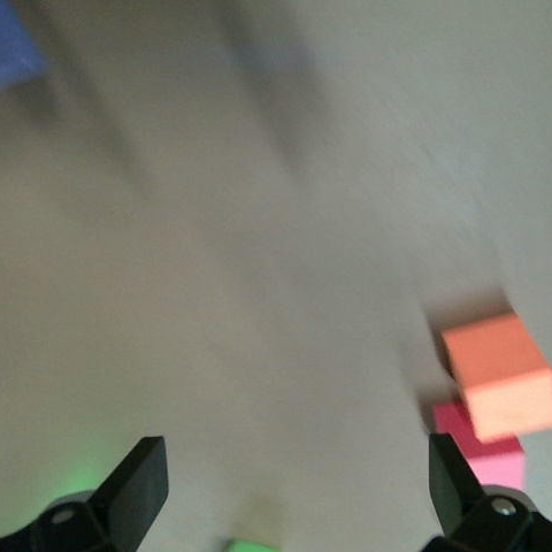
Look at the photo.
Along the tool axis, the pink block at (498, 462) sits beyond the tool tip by 18 cm.
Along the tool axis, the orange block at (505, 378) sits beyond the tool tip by 14 cm.
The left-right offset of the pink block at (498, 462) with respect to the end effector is 15 cm to the right.
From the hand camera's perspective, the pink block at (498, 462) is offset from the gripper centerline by 11 cm down.
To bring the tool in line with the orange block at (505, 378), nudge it right.
